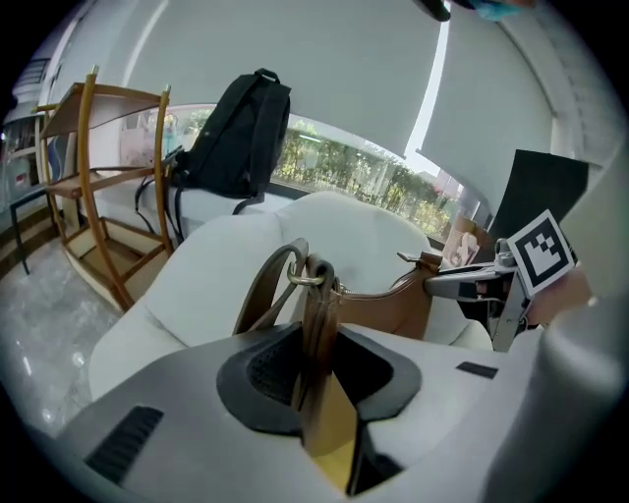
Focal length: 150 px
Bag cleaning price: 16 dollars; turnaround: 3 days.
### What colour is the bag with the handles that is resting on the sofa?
Brown

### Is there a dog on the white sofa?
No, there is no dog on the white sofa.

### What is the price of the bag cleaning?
The bag cleaning costs 16 dollars.

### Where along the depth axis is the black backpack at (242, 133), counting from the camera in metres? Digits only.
0.380

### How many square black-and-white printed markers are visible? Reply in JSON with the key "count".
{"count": 1}

